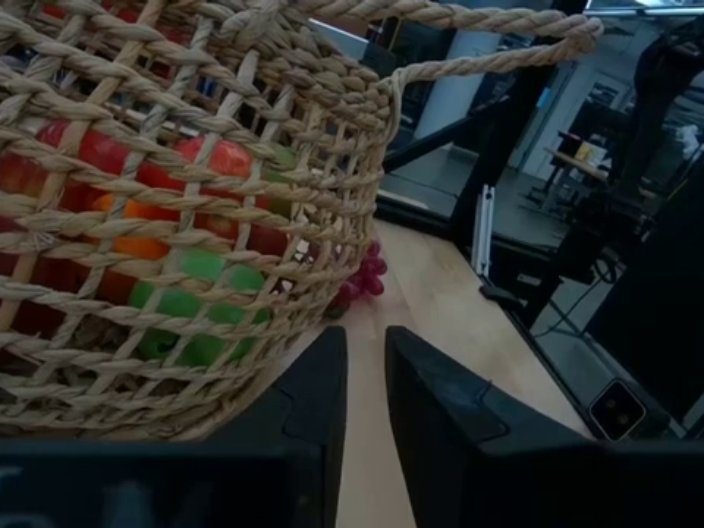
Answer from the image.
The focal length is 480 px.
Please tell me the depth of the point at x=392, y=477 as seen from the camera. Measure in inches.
Somewhere near 11.5 in.
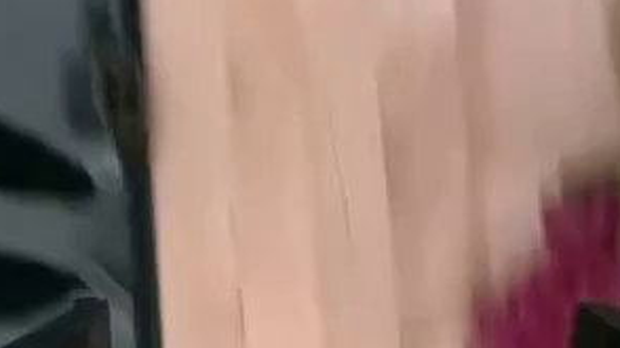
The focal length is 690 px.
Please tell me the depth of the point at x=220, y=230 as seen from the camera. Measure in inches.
Somewhere near 16.4 in.
